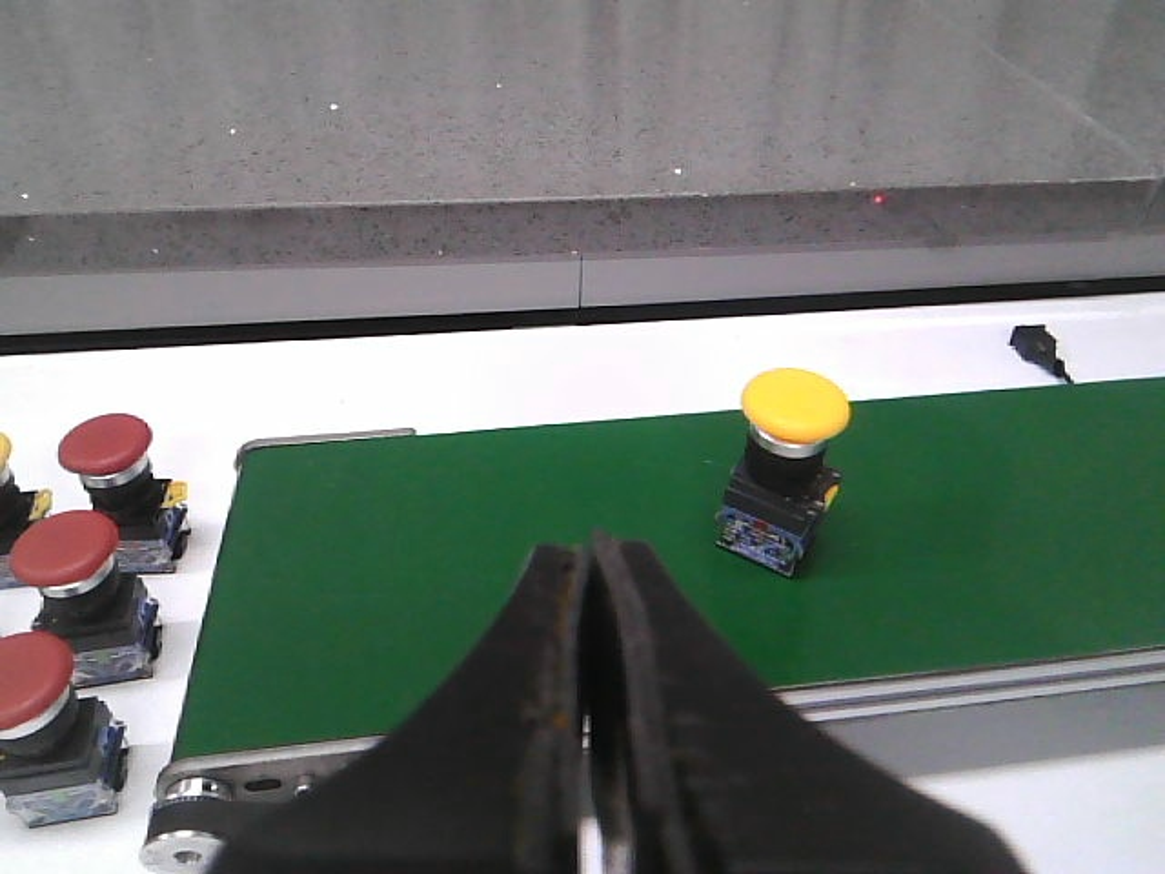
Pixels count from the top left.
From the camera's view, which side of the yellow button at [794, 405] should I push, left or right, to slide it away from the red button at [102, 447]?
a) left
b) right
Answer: a) left
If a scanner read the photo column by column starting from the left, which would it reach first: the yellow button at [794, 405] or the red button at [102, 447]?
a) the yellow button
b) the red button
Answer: b) the red button
